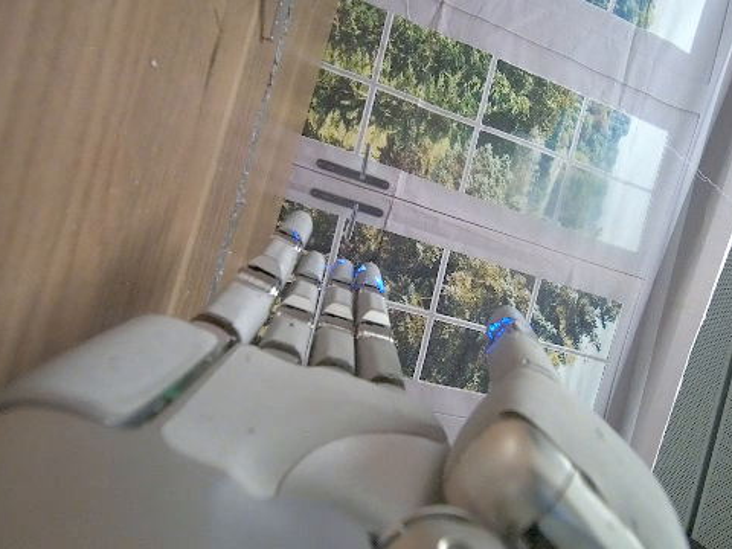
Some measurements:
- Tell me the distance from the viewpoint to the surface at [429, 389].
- 62.3 cm from the camera.
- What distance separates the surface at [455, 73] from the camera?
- I'd estimate 60.3 cm.
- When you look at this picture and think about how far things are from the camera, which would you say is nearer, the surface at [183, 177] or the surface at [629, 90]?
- The surface at [183, 177] is nearer.
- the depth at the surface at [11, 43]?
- Close to 8.8 cm.
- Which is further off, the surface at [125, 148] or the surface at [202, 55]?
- The surface at [202, 55] is more distant.
